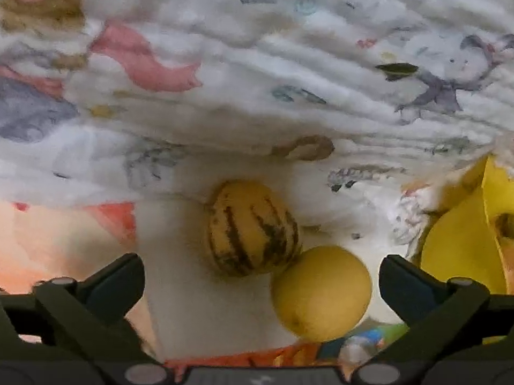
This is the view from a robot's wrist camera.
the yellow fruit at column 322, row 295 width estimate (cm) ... 5.6
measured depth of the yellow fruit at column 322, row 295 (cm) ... 20.0
